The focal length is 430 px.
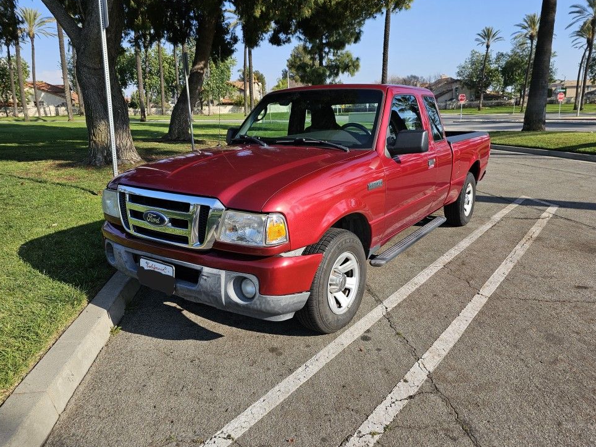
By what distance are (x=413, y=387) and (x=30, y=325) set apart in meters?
2.63

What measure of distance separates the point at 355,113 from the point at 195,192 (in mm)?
1913

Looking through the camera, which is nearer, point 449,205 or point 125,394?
point 125,394

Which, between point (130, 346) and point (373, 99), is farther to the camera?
point (373, 99)

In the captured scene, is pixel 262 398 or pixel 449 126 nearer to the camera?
pixel 262 398

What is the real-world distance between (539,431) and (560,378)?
585 millimetres

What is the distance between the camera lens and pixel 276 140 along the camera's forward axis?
13.6ft

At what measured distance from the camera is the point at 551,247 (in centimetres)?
517

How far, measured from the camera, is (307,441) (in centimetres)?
226

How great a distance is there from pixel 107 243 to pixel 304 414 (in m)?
2.06

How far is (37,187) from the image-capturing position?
742 cm

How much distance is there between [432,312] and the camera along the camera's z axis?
365cm

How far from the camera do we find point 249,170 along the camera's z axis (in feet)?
10.1

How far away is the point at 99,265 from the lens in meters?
4.17

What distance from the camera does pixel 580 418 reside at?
7.86 feet

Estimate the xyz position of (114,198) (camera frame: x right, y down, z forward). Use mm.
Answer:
(-1423, -194, 3359)

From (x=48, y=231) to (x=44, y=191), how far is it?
248 cm

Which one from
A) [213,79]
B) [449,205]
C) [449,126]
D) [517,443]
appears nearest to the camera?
[517,443]

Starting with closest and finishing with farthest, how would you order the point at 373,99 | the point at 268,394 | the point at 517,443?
the point at 517,443, the point at 268,394, the point at 373,99

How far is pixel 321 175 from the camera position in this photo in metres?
3.00

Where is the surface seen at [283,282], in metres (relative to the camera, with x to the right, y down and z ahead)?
(-0.09, 0.37, 2.71)

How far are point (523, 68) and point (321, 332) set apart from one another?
290ft

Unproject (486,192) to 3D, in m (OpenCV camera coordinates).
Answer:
(3.67, -0.59, 8.47)
